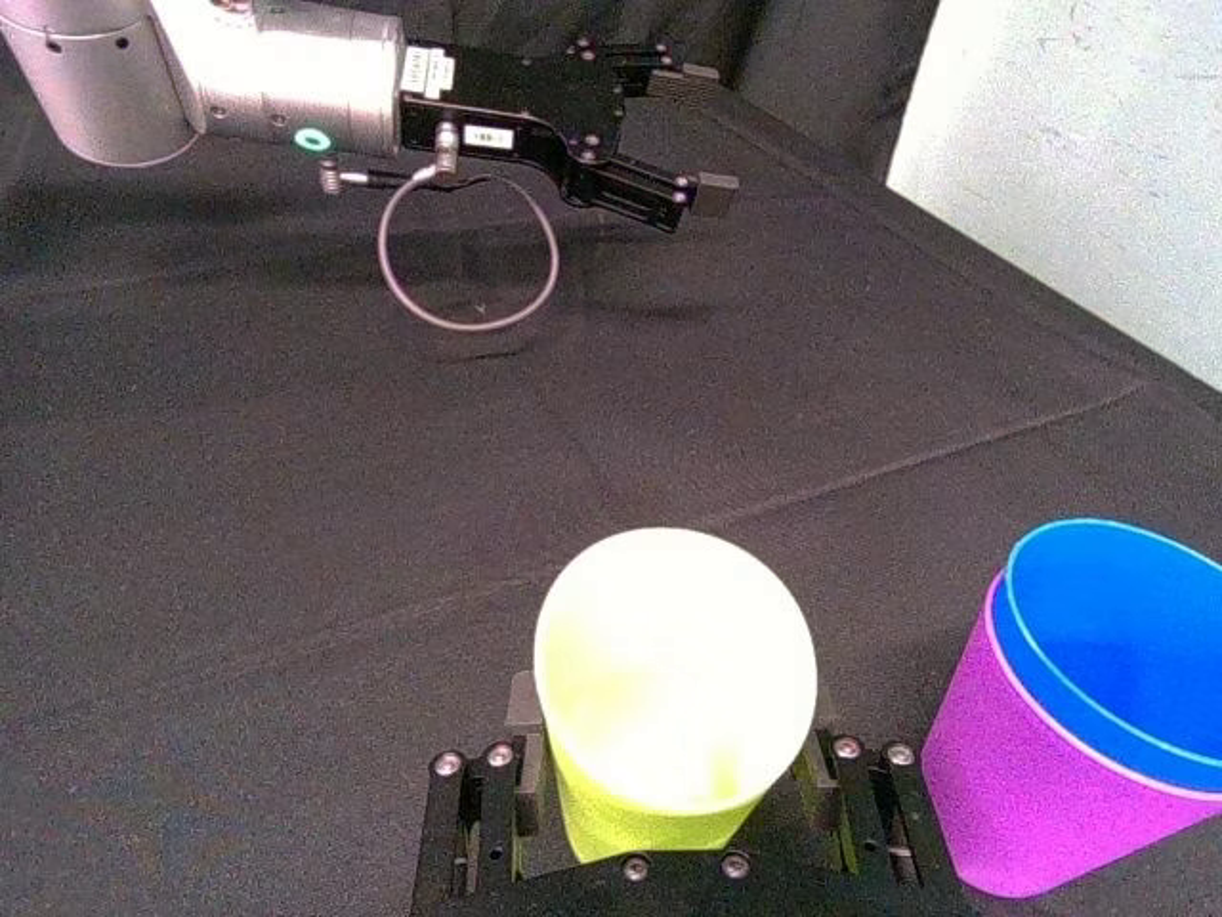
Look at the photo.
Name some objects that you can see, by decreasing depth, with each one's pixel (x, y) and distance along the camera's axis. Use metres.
blue cup: [1114, 629]; 0.196 m
purple cup: [1022, 810]; 0.170 m

